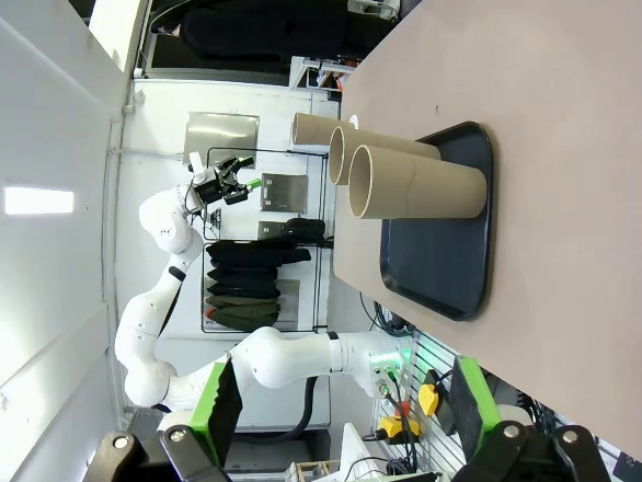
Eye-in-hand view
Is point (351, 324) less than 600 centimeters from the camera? yes
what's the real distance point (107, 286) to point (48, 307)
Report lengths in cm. It comes to 133.8 centimeters.
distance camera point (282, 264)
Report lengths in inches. Roughly 159.4 inches from the viewpoint.
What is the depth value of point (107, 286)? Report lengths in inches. 148.7 inches from the camera.
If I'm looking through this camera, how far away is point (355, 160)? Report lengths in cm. Depth: 48.4 centimeters.
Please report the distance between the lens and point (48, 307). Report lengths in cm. Close to 245.7 centimeters.
